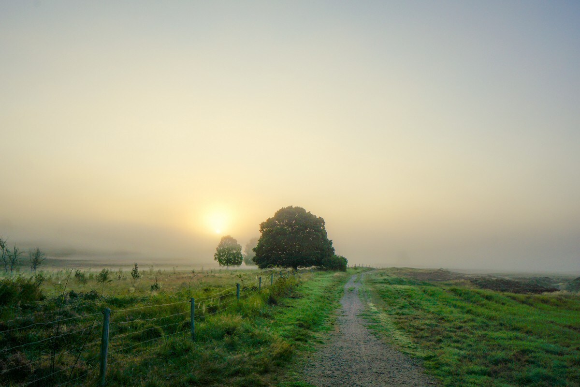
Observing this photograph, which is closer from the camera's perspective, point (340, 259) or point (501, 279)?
point (501, 279)

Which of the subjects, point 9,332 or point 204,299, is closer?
point 9,332

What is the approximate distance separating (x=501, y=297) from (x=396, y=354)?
2122cm

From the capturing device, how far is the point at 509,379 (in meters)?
8.83

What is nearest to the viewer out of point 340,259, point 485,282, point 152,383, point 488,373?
point 152,383

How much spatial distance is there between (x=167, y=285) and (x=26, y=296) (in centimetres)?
1287

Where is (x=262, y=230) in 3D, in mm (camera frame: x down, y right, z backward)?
(7397, -5560, -60094)

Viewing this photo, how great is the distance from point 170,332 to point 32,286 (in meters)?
7.73

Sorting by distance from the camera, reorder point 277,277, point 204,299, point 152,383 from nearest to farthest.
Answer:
point 152,383, point 204,299, point 277,277

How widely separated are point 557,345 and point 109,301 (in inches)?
807

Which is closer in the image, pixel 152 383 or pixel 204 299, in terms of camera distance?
pixel 152 383

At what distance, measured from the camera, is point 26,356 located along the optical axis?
25.7ft

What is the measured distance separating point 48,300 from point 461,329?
64.0 ft

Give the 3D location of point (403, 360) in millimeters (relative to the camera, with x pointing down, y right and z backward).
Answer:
(5720, 3882, -10289)

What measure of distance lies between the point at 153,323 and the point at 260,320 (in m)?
4.91

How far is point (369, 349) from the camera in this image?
37.4 feet

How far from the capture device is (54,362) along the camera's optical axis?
7.30 m

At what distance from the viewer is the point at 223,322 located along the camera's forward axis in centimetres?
1216

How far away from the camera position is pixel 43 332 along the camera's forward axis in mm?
9438

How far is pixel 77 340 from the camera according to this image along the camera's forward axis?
9602mm

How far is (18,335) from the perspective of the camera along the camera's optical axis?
905 centimetres

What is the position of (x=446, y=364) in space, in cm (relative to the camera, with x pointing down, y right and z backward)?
(567, 521, -998)

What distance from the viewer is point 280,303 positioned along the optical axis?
19.2 m
